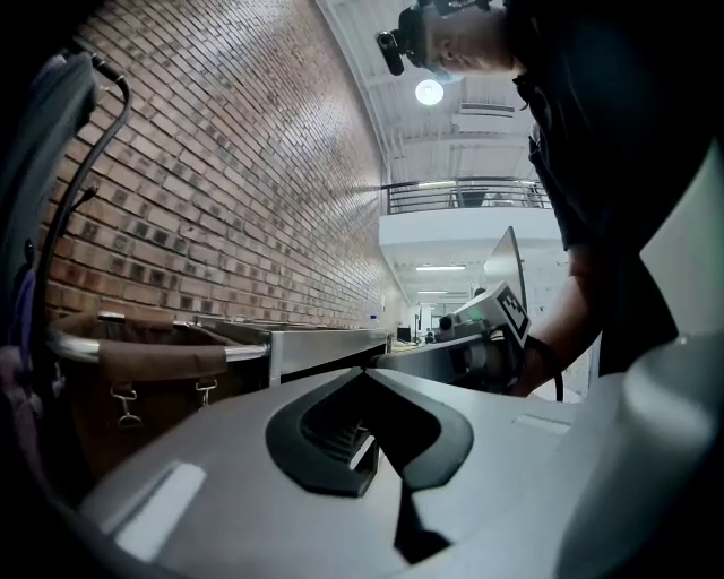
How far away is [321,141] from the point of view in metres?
1.212

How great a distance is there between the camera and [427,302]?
551.6 cm

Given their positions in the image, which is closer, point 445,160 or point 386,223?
point 386,223

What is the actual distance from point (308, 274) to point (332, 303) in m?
0.389

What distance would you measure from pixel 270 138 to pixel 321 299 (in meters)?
1.102

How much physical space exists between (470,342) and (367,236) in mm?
2364

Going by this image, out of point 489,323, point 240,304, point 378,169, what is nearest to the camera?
point 489,323

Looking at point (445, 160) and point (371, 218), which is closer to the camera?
point (371, 218)

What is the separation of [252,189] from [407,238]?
8.622 feet

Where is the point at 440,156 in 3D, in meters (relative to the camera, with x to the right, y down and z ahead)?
(2.177, -3.615, 3.786)

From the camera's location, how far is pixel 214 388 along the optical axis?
168 mm

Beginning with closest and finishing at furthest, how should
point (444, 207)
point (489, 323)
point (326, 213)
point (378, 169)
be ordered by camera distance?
point (489, 323), point (326, 213), point (444, 207), point (378, 169)

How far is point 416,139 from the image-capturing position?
3.517m

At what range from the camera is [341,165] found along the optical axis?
1581mm

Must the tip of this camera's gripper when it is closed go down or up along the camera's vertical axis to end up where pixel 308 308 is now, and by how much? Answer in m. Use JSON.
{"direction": "down", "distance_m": 0.086}

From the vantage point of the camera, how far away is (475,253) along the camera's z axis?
308.8 centimetres

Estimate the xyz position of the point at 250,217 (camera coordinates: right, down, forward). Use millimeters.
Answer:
(-511, -321, 674)

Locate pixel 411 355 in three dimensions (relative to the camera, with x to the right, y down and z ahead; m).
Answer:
(0.042, 0.058, 0.137)

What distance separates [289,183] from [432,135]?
4.681 metres

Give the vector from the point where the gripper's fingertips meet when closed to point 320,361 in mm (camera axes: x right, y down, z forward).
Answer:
(-103, 120, 264)

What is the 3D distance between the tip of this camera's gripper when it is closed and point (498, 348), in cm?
13.4

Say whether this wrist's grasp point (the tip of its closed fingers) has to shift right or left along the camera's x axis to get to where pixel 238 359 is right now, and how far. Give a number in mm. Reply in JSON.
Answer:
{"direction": "left", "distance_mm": 186}

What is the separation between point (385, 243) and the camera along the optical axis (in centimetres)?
301.5

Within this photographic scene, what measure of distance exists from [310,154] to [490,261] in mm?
2024

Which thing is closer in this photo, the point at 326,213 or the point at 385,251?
the point at 326,213

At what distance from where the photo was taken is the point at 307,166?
1054 mm

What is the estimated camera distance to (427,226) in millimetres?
2816
